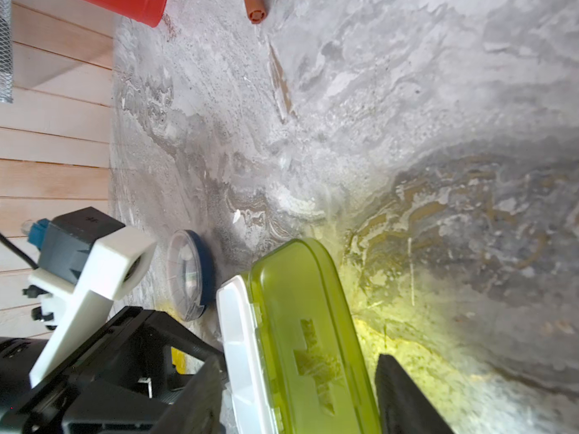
What is the distance between the camera and the spot at (517, 299)? (Unit: meters)
0.088m
The spot at (545, 101) is how far from the camera? (Unit: meters)
0.082m
The spot at (263, 91) vs the spot at (530, 202): how much deeper into the scene is the first? (Unit: meters)
0.103m
Could you estimate how far the spot at (114, 269) is from the camera? (Unit: meters)
0.152m
Distance of the spot at (469, 330) from the lens? (Unit: meters)
0.099m
Can you tell how far the spot at (116, 56) is from the camera? (Unit: meters)
0.502m
